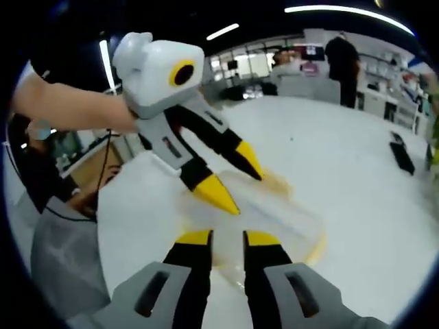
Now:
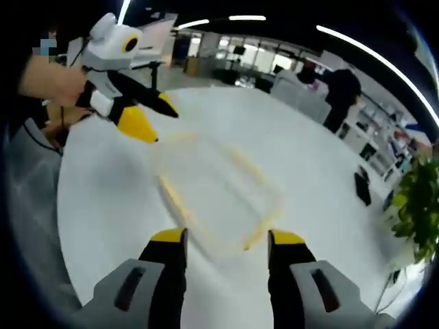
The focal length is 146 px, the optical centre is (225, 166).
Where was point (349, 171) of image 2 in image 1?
[382, 142]
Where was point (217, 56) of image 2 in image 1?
[216, 78]
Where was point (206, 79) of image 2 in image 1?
[217, 103]
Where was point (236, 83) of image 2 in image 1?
[245, 96]
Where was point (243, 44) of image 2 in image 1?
[233, 57]
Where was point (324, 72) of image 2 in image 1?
[316, 50]
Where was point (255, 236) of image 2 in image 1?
[308, 258]
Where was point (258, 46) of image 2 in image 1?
[247, 53]
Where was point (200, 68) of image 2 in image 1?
[209, 95]
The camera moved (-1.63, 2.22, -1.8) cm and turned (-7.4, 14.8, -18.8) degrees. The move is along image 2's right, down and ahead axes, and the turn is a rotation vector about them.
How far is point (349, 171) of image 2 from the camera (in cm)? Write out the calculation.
Same point in image 1: (382, 142)
Lens distortion: too large to triangulate
Depth by eye ~ 41.5 cm
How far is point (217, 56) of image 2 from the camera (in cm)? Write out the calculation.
Same point in image 1: (216, 78)
Lens distortion: too large to triangulate
Depth by eye ~ 424.7 cm
